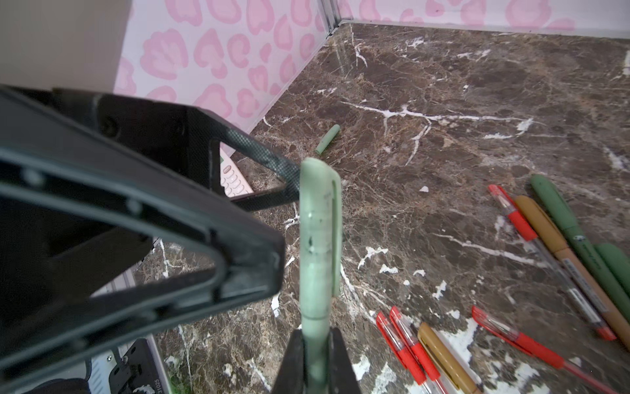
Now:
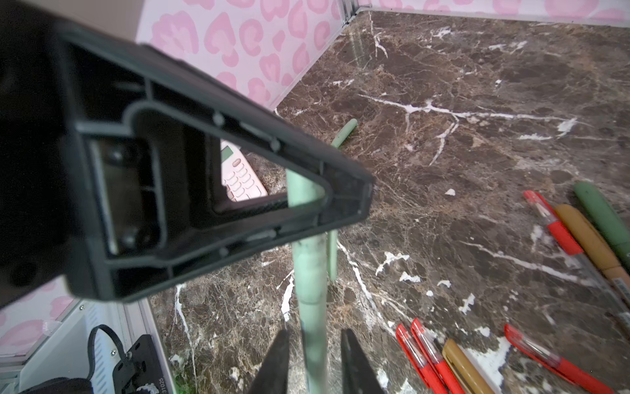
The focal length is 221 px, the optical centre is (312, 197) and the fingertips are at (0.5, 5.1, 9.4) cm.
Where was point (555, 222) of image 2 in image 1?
[514, 212]
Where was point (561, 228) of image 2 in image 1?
[520, 217]
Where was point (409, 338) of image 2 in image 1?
[388, 325]
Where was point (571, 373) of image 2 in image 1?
[528, 346]
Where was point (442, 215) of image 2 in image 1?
[417, 210]
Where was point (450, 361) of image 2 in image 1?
[424, 343]
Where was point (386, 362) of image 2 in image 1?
[367, 348]
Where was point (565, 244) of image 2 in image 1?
[523, 231]
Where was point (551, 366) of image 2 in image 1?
[511, 341]
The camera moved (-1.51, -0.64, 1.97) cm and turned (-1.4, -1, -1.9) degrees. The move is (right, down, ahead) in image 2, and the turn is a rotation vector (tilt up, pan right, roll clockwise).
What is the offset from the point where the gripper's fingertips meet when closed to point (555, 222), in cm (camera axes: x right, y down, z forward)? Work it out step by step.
Same point in image 1: (514, 212)
Lens distortion: small
With the camera's turn undone = (514, 212) rotated by (1.4, 1, 1.9) degrees = (520, 214)
Shift in x = 520 - 555 = -35 px
Pixels from centre = 520 - 312 = 208 px
Depth = (focal length * move right - pixels from centre * move ahead) / shift = (221 * (-1.51) - 208 * 1.97) / (-35) = (-333.71 - 409.76) / (-35) = -743.47 / (-35) = 21.2 cm
Right of the camera ~ 23.5 cm
Down from the camera ~ 2.3 cm
Offset = (right, down, depth) - fingertips = (23.5, 2.3, 21.2) - (0.5, 5.1, 9.4) = (23.0, -2.8, 11.8) cm
Would the fingertips close on that exact spot? no
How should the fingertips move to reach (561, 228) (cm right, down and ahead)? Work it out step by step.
Same point in image 1: (520, 217)
Lens distortion: small
With the camera's turn undone = (520, 217) rotated by (1.4, 1, 1.9) degrees = (526, 219)
Shift in x = 526 - 561 = -35 px
Pixels from centre = 526 - 312 = 214 px
Depth = (focal length * move right - pixels from centre * move ahead) / shift = (221 * (-1.51) - 214 * 1.97) / (-35) = (-333.71 - 421.58) / (-35) = -755.29 / (-35) = 21.6 cm
Right of the camera ~ 24.5 cm
Down from the camera ~ 2.8 cm
Offset = (right, down, depth) - fingertips = (24.5, 2.8, 21.6) - (0.5, 5.1, 9.4) = (24.0, -2.3, 12.2) cm
Would the fingertips close on that exact spot? no
